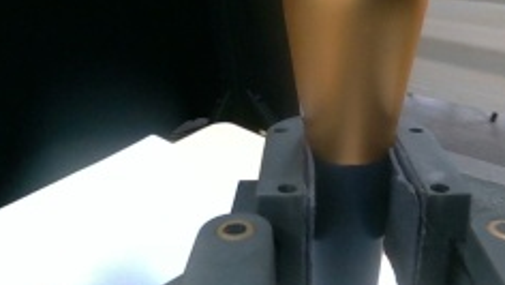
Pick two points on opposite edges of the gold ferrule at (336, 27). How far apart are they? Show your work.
Actual span ≈ 2.2 cm
Opposite edges: (288, 26), (420, 30)
Span in the image = √((420 − 288)² + (30 − 26)²) = 132 px
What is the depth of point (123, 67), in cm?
126.6
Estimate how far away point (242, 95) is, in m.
1.51
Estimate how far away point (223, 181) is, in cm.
47.3
